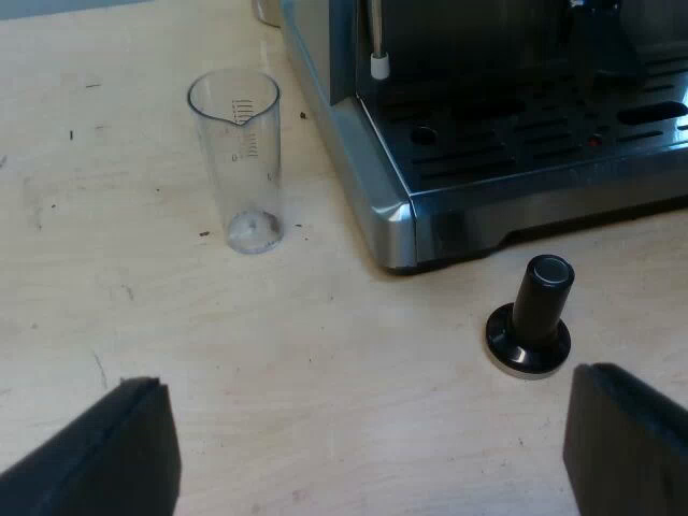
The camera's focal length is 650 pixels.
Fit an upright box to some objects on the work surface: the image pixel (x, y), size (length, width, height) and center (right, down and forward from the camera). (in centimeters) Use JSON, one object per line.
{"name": "black coffee tamper", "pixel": [527, 338], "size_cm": [4.7, 3.8, 6.8], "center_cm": [10.7, 3.5, 36.6]}

